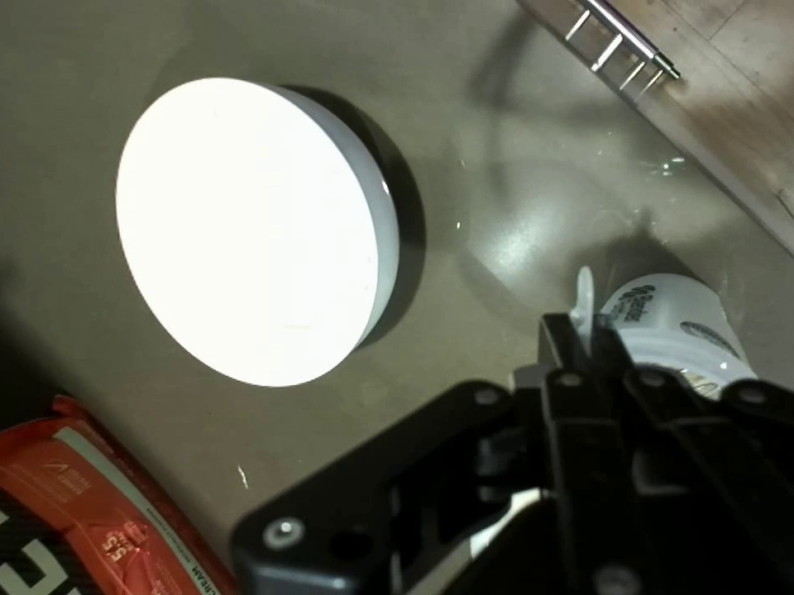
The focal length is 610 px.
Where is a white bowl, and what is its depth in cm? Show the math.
Location: (259, 220)
Opposite edges: (143, 115), (365, 337)
Apparent size = sqrt((365 - 143)^2 + (337 - 115)^2) = 314 px
Real size ≈ 16.4 cm
Distance = focal length * real size / apparent size = 610 * 16.4 / 314 = 31.9 cm
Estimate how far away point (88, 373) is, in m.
0.50
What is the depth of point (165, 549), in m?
0.47
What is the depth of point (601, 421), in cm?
10.6
